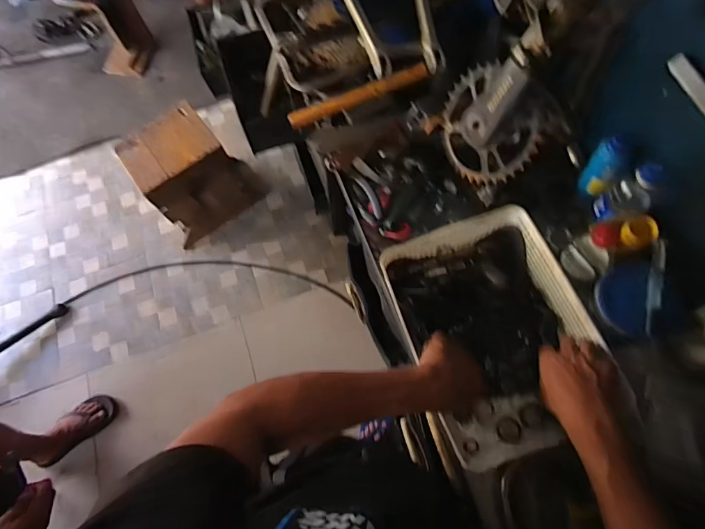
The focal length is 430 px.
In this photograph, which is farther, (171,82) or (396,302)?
(171,82)

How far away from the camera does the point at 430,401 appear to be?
0.530 meters

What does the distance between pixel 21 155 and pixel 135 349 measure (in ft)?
3.882

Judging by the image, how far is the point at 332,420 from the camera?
49.7 centimetres

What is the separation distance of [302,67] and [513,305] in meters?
0.610

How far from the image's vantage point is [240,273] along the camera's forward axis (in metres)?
1.685

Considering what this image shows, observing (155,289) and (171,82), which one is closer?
(155,289)

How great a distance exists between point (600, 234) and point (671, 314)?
185 mm

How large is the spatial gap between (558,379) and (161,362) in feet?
4.737

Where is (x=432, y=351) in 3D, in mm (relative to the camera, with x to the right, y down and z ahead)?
(106, 114, 562)

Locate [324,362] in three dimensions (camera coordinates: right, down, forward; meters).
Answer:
(-0.106, 0.372, 1.609)

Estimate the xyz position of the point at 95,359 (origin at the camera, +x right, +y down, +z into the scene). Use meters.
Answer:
(-0.964, 0.357, 1.602)

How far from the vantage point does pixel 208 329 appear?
162.7cm

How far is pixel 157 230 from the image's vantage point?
1.806m

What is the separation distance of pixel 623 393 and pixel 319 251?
49.56 inches

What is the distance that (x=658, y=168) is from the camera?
0.574 meters

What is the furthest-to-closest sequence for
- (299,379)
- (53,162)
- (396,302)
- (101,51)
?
1. (101,51)
2. (53,162)
3. (396,302)
4. (299,379)

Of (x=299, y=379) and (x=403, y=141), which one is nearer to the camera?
(x=299, y=379)

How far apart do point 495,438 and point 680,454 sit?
0.831 feet

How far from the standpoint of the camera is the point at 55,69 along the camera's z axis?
2084 mm

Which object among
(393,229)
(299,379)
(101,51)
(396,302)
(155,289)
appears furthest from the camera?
(101,51)

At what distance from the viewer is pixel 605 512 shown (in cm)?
45.1

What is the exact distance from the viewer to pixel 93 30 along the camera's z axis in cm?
218.7
